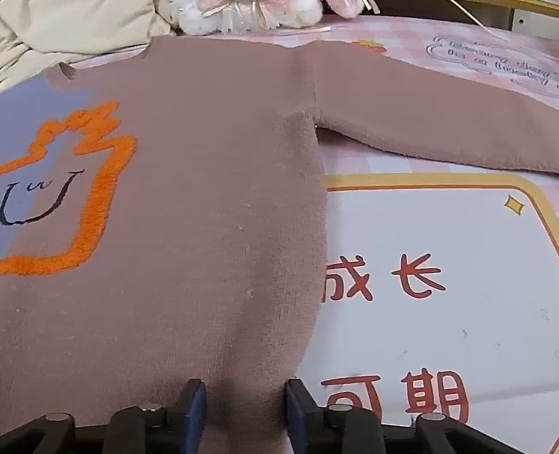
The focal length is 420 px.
- How much distance separates the camera from the spot at x=428, y=155?
- 25.9 centimeters
- Is the spot at x=484, y=282 nearer than 10 centimeters to the camera or not?
- no
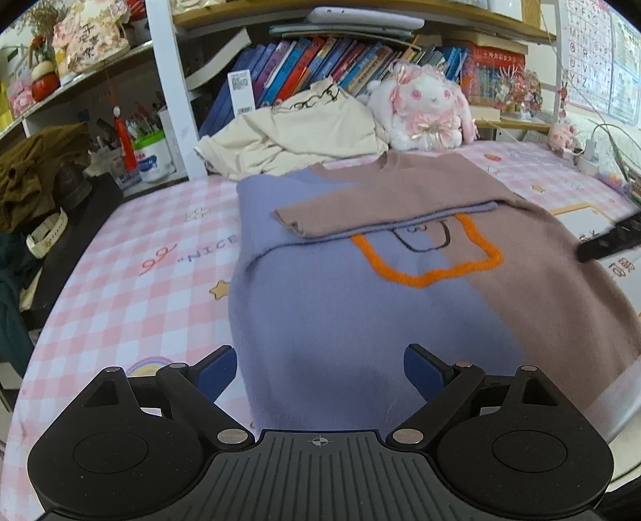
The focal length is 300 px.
- How much distance separates the camera from the spot at x=230, y=134?
- 46.2 centimeters
- Is the spot at x=337, y=198 nearer than 70 centimeters to the camera or not?
- yes
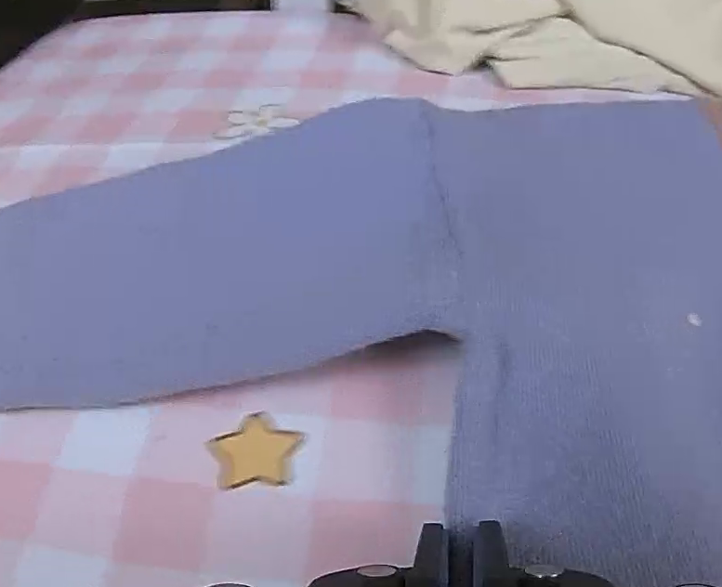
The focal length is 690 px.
- How much distance separates the camera from the spot at x=546, y=108?
- 30.4 centimeters
- Is the spot at x=209, y=528 nearer than 7 centimeters to the camera or not?
- no
